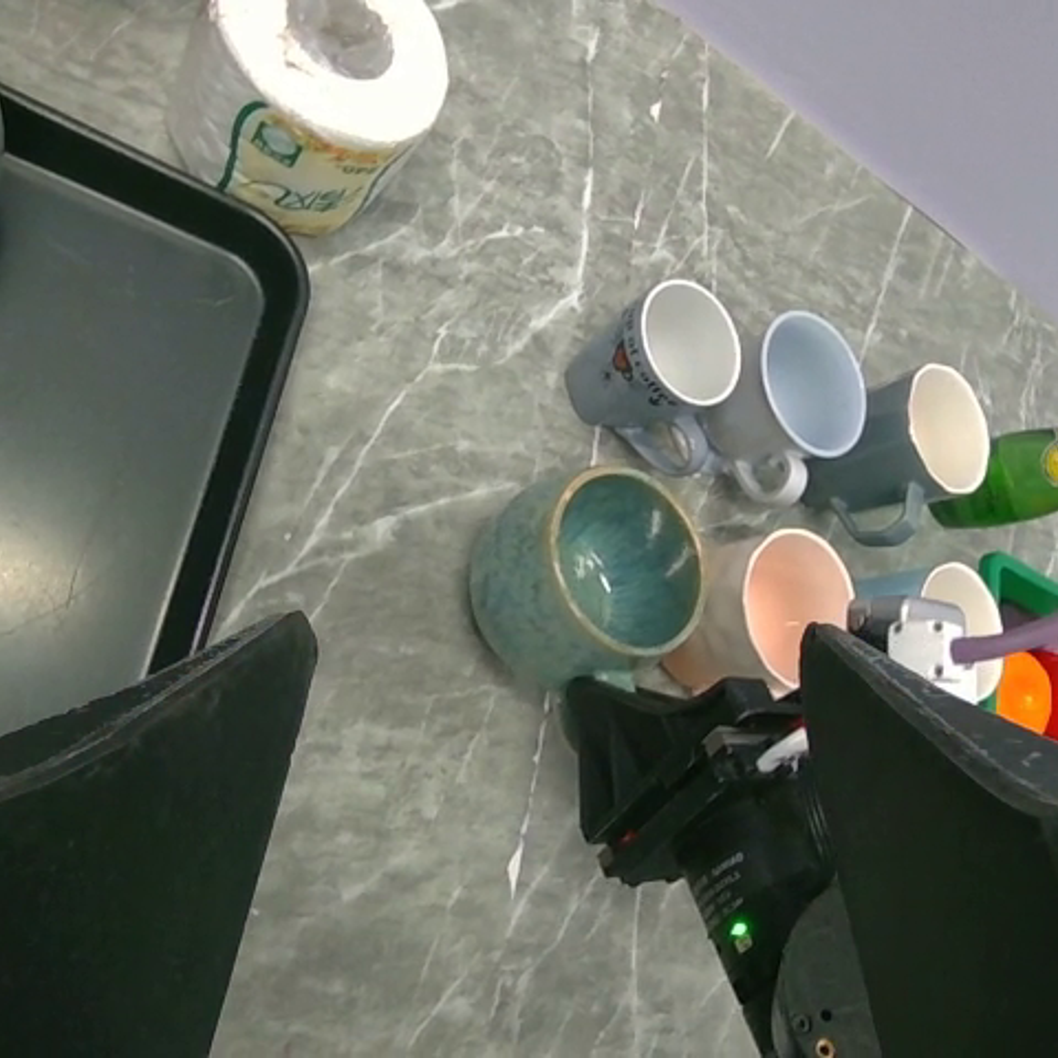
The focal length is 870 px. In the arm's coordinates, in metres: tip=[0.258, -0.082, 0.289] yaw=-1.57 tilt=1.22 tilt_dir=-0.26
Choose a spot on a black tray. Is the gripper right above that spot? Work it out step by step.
Black tray: at (40, 419)
Spot straight below the gripper: (201, 705)
Offset right in the image ≈ -0.077 m
Offset up in the image ≈ 0.112 m
Image right, in the arm's axes = (cos(yaw), sin(yaw)) = (cos(-1.57), sin(-1.57)) = (0.001, -1.000)
Image up, in the arm's axes = (-sin(yaw), cos(yaw)) = (1.000, 0.001)
Move = offset right * image right + offset up * image up = -0.077 * (0.001, -1.000) + 0.112 * (1.000, 0.001) = (0.112, 0.077) m
Goal = tip + move = (0.258, -0.082) + (0.112, 0.077) = (0.370, -0.005) m
Distance to move = sqrt(0.112^2 + 0.077^2) = 0.136 m
Lined up (within 0.02 m)? 0.136 >= 0.02, so no
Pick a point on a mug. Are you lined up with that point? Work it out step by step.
Mug: at (591, 569)
Spot straight below the gripper: (201, 705)
Offset right in the image ≈ 0.183 m
Offset up in the image ≈ 0.080 m
Image right, in the arm's axes = (cos(yaw), sin(yaw)) = (cos(-1.57), sin(-1.57)) = (0.001, -1.000)
Image up, in the arm's axes = (-sin(yaw), cos(yaw)) = (1.000, 0.001)
Move = offset right * image right + offset up * image up = 0.183 * (0.001, -1.000) + 0.080 * (1.000, 0.001) = (0.080, -0.183) m
Goal = tip + move = (0.258, -0.082) + (0.080, -0.183) = (0.338, -0.265) m
Distance to move = sqrt(0.080^2 + (-0.183)^2) = 0.200 m
Lined up (within 0.02 m)? 0.200 >= 0.02, so no
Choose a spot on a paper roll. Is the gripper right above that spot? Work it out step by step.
Paper roll: at (316, 98)
Spot straight below the gripper: (201, 705)
Offset right in the image ≈ -0.007 m (measured parallel to the ground, though from here the point appears right of the landing spot)
Offset up in the image ≈ 0.237 m
Image right, in the arm's axes = (cos(yaw), sin(yaw)) = (cos(-1.57), sin(-1.57)) = (0.001, -1.000)
Image up, in the arm's axes = (-sin(yaw), cos(yaw)) = (1.000, 0.001)
Move = offset right * image right + offset up * image up = -0.007 * (0.001, -1.000) + 0.237 * (1.000, 0.001) = (0.237, 0.007) m
Goal = tip + move = (0.258, -0.082) + (0.237, 0.007) = (0.495, -0.075) m
Distance to move = sqrt(0.237^2 + 0.007^2) = 0.237 m
Lined up (within 0.02 m)? 0.237 >= 0.02, so no
